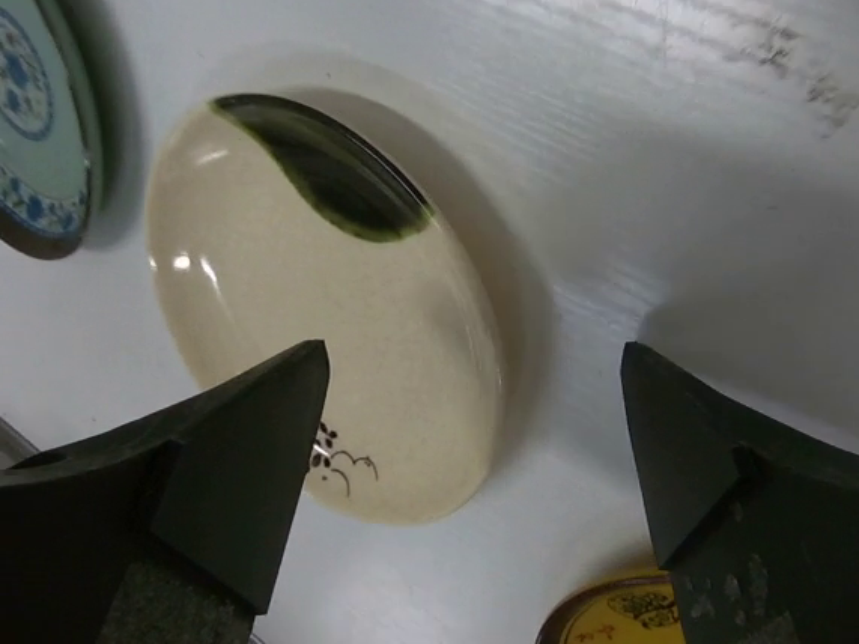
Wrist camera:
Measured only along the gripper's pointing direction, how far away from the fingertips is the plate at (289, 233)?
65 millimetres.
Does the end effector have to travel left to line up with the plate at (289, 233)? Answer yes or no.
Yes.
